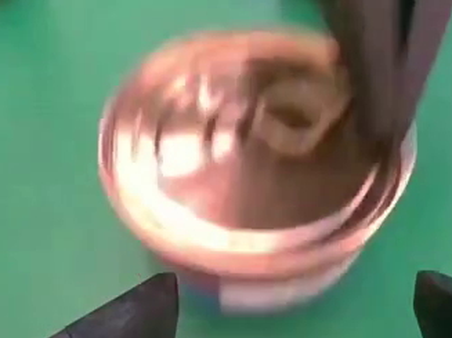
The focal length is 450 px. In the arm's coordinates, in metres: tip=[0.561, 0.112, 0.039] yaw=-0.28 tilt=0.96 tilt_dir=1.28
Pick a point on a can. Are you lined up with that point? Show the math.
Can: at (252, 171)
Where the gripper would land if it went straight down: (304, 288)
Offset right in the picture ≈ -0.013 m
Offset up in the picture ≈ 0.030 m
Picture right, in the arm's axes = (cos(yaw), sin(yaw)) = (cos(-0.28), sin(-0.28)) = (0.961, -0.276)
Picture up, in the arm's axes = (-sin(yaw), cos(yaw)) = (0.276, 0.961)
Move = offset right × picture right + offset up × picture up = -0.013 × (0.961, -0.276) + 0.030 × (0.276, 0.961) = (-0.004, 0.032) m
New position = tip + move = (0.561, 0.112) + (-0.004, 0.032) = (0.557, 0.144) m
Length of the move = √((-0.004)² + 0.032²) = 0.032 m
Lined up (within 0.02 m)? 0.032 ≥ 0.02, so no
